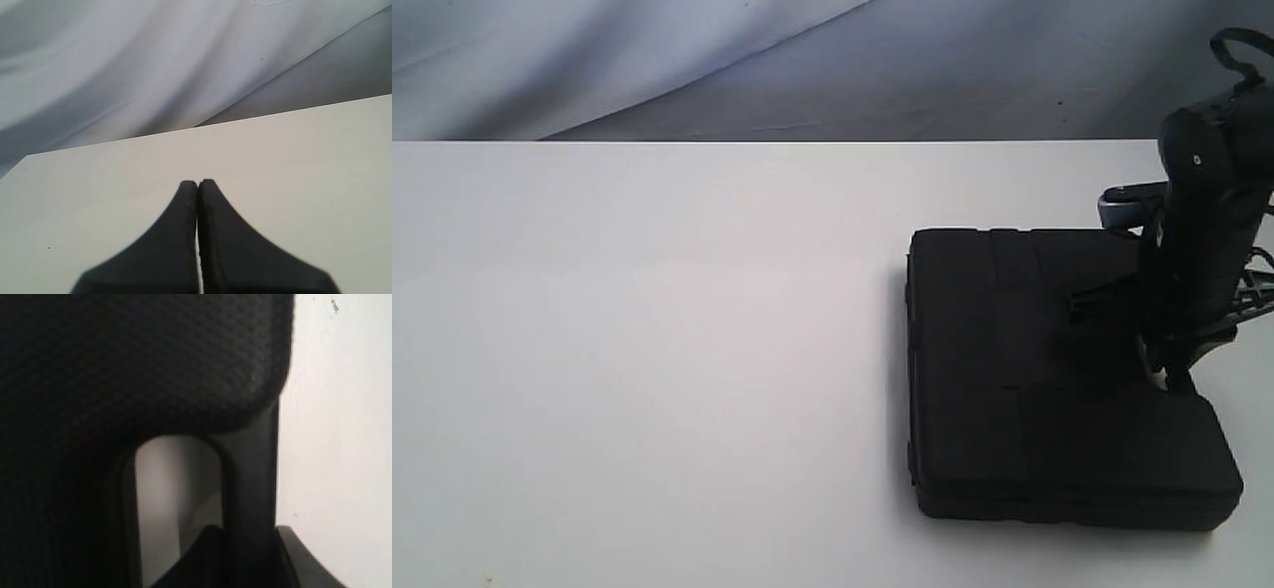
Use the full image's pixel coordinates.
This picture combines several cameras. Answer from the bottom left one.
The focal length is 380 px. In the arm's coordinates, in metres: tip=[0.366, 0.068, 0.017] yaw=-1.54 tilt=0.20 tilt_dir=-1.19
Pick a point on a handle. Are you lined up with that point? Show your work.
Handle: pixel (247, 490)
Going straight down, the gripper lands at: (247, 574)
Error right in the picture: about -0.003 m
Error up in the picture: about 0.033 m
Picture right, in the arm's axes = (cos(yaw), sin(yaw)) = (cos(-1.54), sin(-1.54)) = (0.031, -1.000)
Picture up, in the arm's axes = (-sin(yaw), cos(yaw)) = (1.000, 0.031)
Move = error right * picture right + error up * picture up = -0.003 * (0.031, -1.000) + 0.033 * (1.000, 0.031) = (0.033, 0.004) m
Target = tip + move = (0.366, 0.068) + (0.033, 0.004) = (0.399, 0.072) m
Length of the move = sqrt(0.033^2 + 0.004^2) = 0.033 m
Lined up (within 0.02 m)? 0.033 >= 0.02, so no
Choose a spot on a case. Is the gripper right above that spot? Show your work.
Case: pixel (111, 372)
Going straight down, the gripper lands at: (247, 574)
Error right in the picture: about -0.034 m
Error up in the picture: about 0.062 m
Picture right, in the arm's axes = (cos(yaw), sin(yaw)) = (cos(-1.54), sin(-1.54)) = (0.031, -1.000)
Picture up, in the arm's axes = (-sin(yaw), cos(yaw)) = (1.000, 0.031)
Move = error right * picture right + error up * picture up = -0.034 * (0.031, -1.000) + 0.062 * (1.000, 0.031) = (0.061, 0.036) m
Target = tip + move = (0.366, 0.068) + (0.061, 0.036) = (0.427, 0.104) m
Length of the move = sqrt(0.061^2 + 0.036^2) = 0.071 m
Lined up (within 0.02 m)? 0.071 >= 0.02, so no
